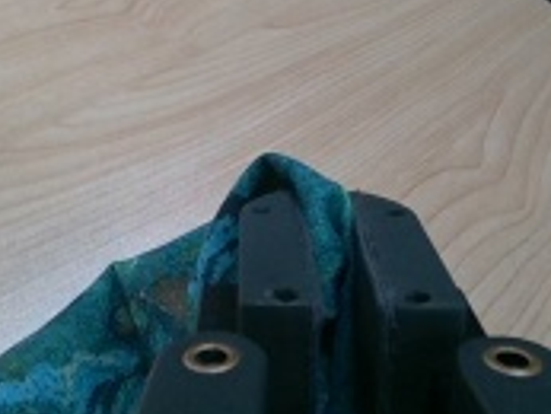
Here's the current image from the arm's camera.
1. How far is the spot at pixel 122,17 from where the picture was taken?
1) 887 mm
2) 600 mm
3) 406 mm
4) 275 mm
4
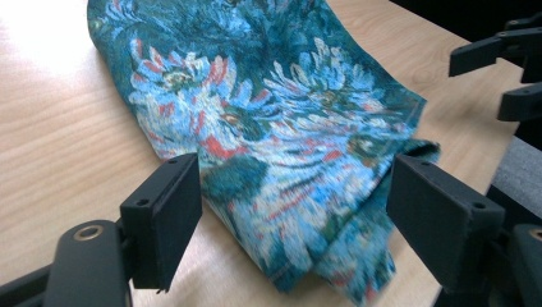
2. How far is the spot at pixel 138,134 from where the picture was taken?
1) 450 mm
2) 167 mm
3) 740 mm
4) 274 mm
2
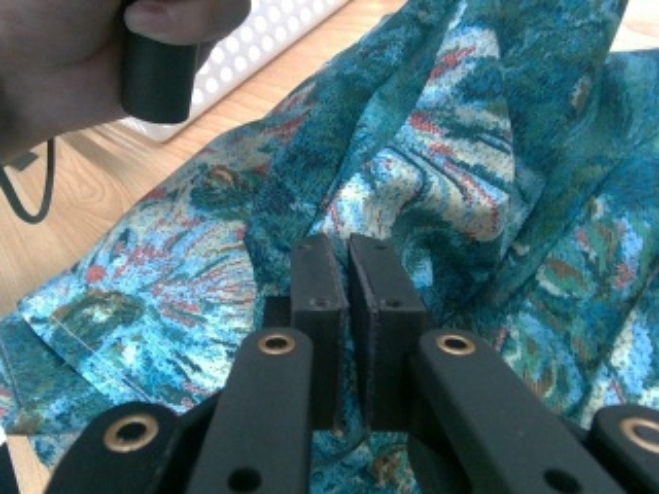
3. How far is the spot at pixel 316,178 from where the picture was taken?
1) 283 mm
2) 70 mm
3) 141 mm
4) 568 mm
3
